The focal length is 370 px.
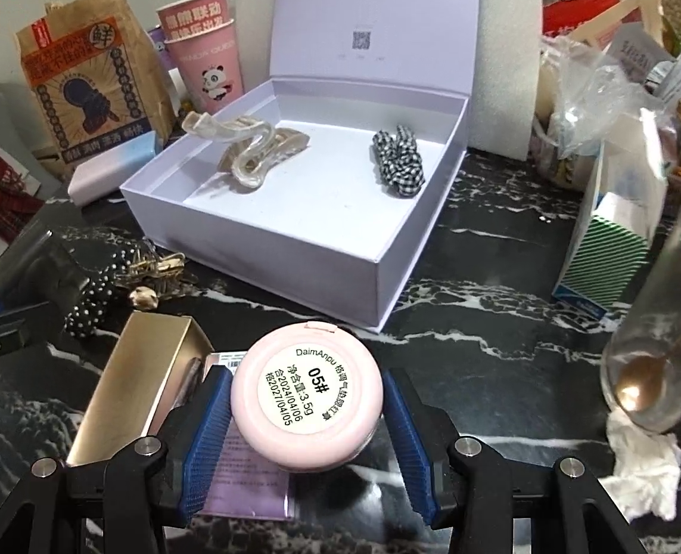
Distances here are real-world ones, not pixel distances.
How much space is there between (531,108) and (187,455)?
13.43 inches

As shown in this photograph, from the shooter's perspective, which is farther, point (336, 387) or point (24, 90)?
point (24, 90)

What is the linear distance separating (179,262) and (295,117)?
9.58 inches

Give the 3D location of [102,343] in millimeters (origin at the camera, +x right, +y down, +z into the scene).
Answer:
(-172, 49, 224)

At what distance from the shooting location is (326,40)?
322 millimetres

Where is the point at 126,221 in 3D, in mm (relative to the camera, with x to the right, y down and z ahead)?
(-212, -56, 318)

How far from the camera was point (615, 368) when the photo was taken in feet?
0.521

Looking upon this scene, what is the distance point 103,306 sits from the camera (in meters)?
0.230

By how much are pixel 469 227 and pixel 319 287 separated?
0.132m

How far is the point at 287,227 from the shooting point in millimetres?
279

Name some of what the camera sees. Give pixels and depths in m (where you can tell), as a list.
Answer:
- gold carton [143,390]: 0.158 m
- green-striped carton [608,253]: 0.169 m
- round pink compact [307,402]: 0.105 m
- spoon [641,384]
- checked scrunchie [400,160]: 0.285 m

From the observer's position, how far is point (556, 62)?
0.204m

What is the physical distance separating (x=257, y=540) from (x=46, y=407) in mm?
182

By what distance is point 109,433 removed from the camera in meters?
0.143

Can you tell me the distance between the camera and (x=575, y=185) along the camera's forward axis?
0.269 m

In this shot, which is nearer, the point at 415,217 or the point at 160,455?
the point at 160,455

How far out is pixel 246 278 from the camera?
0.807ft
